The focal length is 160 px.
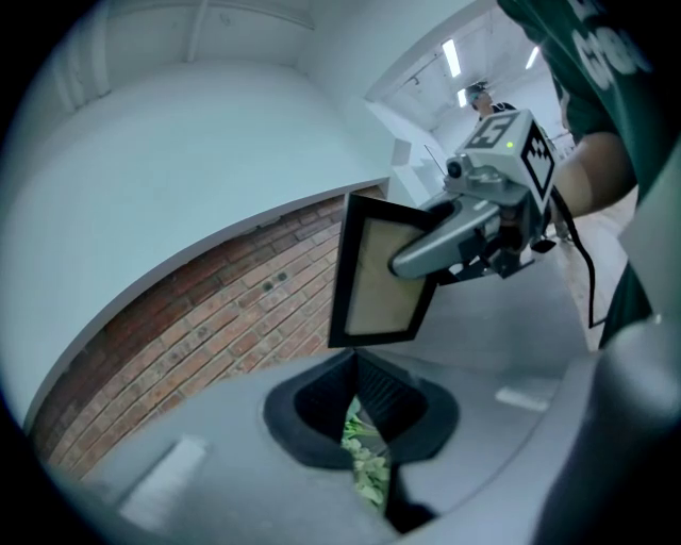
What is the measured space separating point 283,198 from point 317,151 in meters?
0.433

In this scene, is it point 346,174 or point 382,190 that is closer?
point 346,174

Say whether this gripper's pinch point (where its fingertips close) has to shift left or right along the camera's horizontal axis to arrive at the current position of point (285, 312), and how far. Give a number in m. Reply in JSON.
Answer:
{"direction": "left", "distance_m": 0.249}

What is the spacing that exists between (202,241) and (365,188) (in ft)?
3.528

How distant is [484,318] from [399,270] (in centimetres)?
48.6

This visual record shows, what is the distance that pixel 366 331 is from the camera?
0.166 m

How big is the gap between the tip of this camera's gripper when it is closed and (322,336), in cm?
62.2

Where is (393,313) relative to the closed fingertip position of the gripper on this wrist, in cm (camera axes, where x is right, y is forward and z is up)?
(4.3, 5.6, 0.8)

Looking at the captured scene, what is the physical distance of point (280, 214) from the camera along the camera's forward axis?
2.125 feet

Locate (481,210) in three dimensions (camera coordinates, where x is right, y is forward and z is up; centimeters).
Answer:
(10.7, 10.1, 4.9)

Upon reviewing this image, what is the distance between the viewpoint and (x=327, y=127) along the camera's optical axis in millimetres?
899

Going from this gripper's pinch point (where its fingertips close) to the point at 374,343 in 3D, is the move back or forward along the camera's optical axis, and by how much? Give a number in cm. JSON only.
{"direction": "forward", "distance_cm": 6.5}

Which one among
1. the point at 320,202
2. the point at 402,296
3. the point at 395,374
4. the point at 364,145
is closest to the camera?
the point at 395,374

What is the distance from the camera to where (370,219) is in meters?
0.121

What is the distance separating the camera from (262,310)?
566mm

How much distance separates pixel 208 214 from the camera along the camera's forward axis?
1.363ft

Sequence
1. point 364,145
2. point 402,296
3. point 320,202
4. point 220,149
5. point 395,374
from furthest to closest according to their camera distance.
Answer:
point 364,145, point 320,202, point 220,149, point 402,296, point 395,374

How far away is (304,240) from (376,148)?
0.968 metres

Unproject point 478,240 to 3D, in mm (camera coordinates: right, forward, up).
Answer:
(107, 107, 25)

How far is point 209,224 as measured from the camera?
0.413 m

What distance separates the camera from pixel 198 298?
1.456 feet

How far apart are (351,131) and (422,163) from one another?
1287 mm

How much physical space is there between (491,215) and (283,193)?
0.678 metres

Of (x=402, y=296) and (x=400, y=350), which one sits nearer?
(x=402, y=296)

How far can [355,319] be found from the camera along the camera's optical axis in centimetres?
15.7

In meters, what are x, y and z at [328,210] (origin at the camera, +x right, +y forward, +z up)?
(-0.098, 0.870, 0.346)

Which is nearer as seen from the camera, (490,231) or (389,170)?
(490,231)
